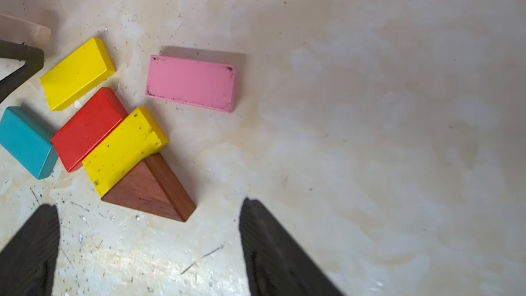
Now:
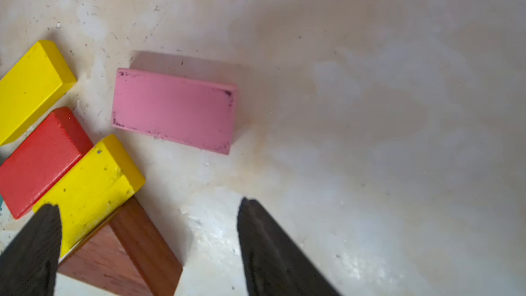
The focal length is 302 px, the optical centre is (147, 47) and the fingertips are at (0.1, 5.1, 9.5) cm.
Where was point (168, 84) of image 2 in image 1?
[187, 65]
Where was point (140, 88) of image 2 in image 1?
[167, 68]
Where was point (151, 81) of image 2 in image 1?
[176, 63]
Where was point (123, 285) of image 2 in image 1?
[152, 204]
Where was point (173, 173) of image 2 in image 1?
[190, 134]
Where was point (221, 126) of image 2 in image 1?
[224, 91]
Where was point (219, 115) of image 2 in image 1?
[223, 84]
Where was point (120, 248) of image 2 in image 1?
[151, 177]
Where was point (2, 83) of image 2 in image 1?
[61, 64]
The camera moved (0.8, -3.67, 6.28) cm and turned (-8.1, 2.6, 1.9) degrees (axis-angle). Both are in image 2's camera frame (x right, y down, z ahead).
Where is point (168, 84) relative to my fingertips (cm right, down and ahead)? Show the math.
Same point in image 1: (187, 65)
Lens distortion: small
Without the rotation = (187, 65) rotated by (8.1, -2.6, -1.9) degrees = (173, 21)
Shift in y = 21 - 84 = -63 px
Pixels from centre = 21 - 47 = -26 px
Depth = (focal length × move down - pixels from centre × move ahead) / shift = (302 × (-3.67) - (-26) × 6.28) / (-63) = (-1108.34 - (-163.28)) / (-63) = -945.06 / (-63) = 15.0 cm
Right of the camera = (x - centre x) × depth / focal length = (168 - 147) × 15.0 / 302 = 1.0 cm
Down from the camera = (y - centre y) × depth / focal length = (84 - 47) × 15.0 / 302 = 1.8 cm
From the fingertips = (right, down, depth) - fingertips = (1.0, 1.8, 15.0) - (0.1, 5.1, 9.5) = (0.9, -3.3, 5.5) cm
Is that point where the fingertips would close? no
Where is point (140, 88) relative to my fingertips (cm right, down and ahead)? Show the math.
Same point in image 1: (167, 68)
Lens distortion: small
Without the rotation = (167, 68) rotated by (8.1, -2.6, -1.9) degrees = (153, 25)
Shift in y = 25 - 88 = -63 px
Pixels from centre = 25 - 47 = -22 px
Depth = (focal length × move down - pixels from centre × move ahead) / shift = (302 × (-3.67) - (-22) × 6.28) / (-63) = (-1108.34 - (-138.16)) / (-63) = -970.18 / (-63) = 15.4 cm
Right of the camera = (x - centre x) × depth / focal length = (140 - 147) × 15.4 / 302 = -0.4 cm
Down from the camera = (y - centre y) × depth / focal length = (88 - 47) × 15.4 / 302 = 2.1 cm
From the fingertips = (right, down, depth) - fingertips = (-0.4, 2.1, 15.4) - (0.1, 5.1, 9.5) = (-0.5, -3.0, 5.9) cm
Is that point where the fingertips would close? no
